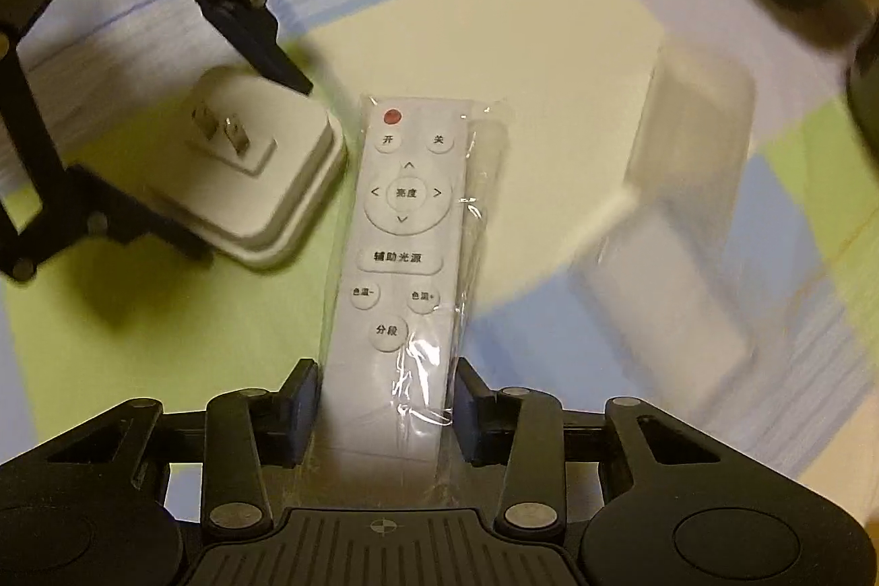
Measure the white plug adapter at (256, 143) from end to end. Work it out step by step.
Physical span: about 5.7 cm
Opposite edges: (205, 238), (287, 89)
Apparent span = sqrt((287 - 205)^2 + (238 - 89)^2) = 170 px
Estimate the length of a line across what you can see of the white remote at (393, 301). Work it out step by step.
Physical span: about 3.6 cm
Opposite edges: (338, 294), (456, 310)
Apparent span = sqrt((456 - 338)^2 + (310 - 294)^2) = 119 px
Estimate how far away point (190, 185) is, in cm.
15.3
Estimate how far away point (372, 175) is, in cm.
16.2
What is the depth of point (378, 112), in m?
0.169
